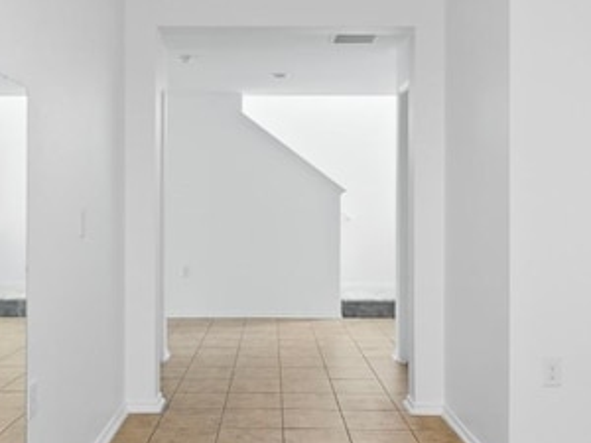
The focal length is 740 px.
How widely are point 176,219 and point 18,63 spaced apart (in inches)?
217

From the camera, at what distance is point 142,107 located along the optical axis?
422 centimetres

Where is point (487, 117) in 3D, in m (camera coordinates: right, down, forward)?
(0.87, -0.48, 3.44)

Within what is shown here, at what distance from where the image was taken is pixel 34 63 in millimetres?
2532

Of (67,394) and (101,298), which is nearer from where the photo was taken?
(67,394)

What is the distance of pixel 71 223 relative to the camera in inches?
117

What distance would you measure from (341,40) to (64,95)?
2663 mm

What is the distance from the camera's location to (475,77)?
11.9 ft

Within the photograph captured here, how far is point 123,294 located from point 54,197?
4.79 feet

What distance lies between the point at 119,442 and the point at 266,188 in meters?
4.52

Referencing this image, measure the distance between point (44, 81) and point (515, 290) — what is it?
206 cm

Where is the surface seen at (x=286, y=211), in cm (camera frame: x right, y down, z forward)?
(-10, -11, 792)

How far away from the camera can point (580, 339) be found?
3149 mm

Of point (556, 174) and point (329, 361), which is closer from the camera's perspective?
point (556, 174)

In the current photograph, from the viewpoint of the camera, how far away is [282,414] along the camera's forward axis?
4.23 m

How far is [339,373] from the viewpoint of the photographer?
211 inches

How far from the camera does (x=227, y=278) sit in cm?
789

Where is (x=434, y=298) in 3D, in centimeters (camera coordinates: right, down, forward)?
(79, 44, 427)

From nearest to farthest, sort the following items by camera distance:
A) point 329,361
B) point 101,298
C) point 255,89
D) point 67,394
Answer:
point 67,394, point 101,298, point 329,361, point 255,89

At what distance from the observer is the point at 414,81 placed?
169 inches

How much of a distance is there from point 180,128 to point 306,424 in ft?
14.9

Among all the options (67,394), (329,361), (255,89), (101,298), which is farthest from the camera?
(255,89)

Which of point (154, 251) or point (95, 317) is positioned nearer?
point (95, 317)
